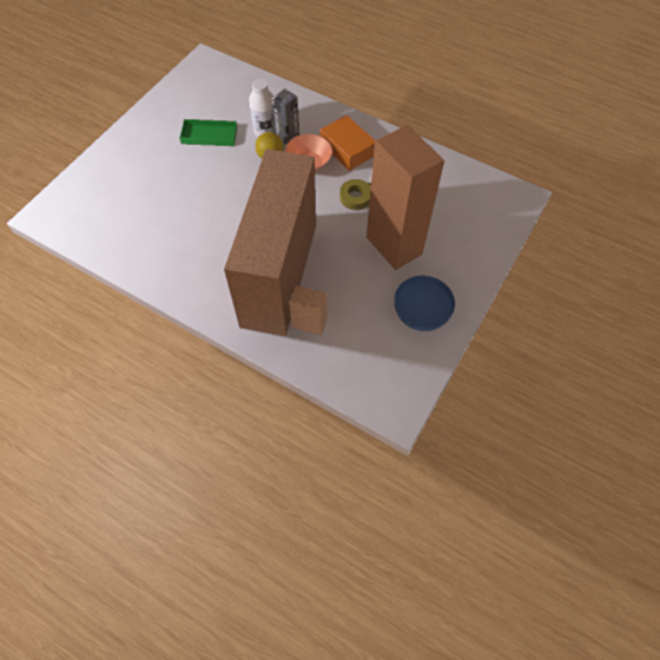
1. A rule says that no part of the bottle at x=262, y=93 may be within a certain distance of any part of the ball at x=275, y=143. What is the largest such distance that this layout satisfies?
Roughly 2.7 cm.
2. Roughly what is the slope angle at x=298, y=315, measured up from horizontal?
Roughly 90°.
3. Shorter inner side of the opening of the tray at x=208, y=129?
Roughly 5.1 cm.
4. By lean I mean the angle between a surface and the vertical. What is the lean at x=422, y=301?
Roughly 90°.
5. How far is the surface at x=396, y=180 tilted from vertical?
Roughly 0°.
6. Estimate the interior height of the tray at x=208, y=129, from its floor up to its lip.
Roughly 1.5 cm.
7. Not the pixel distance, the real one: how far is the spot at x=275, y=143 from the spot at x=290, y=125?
Roughly 5.8 cm.
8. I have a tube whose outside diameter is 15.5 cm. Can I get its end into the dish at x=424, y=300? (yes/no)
No.
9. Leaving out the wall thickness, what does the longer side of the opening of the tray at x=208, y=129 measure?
Roughly 10.6 cm.
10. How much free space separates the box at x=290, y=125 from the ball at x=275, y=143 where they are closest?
Roughly 1.7 cm.
